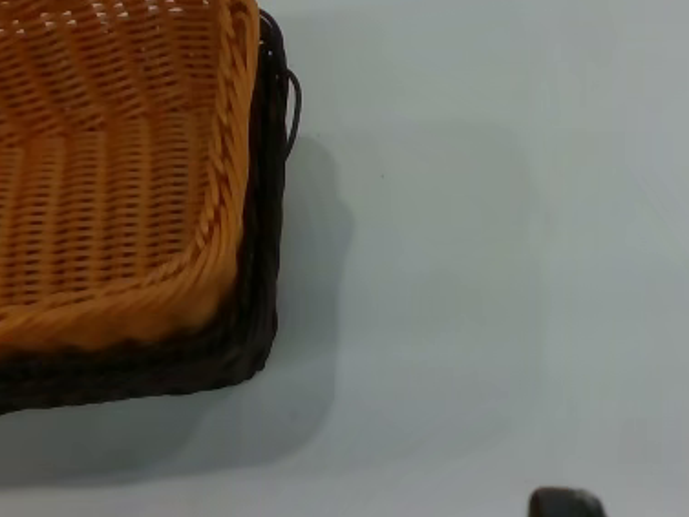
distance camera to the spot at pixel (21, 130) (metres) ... 0.61
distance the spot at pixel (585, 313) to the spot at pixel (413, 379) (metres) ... 0.09
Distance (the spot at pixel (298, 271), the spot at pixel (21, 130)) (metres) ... 0.18
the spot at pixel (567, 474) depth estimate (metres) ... 0.49
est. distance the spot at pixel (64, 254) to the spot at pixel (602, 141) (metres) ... 0.28
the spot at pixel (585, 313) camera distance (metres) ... 0.53
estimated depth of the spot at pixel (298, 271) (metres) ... 0.57
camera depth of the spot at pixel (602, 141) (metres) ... 0.58
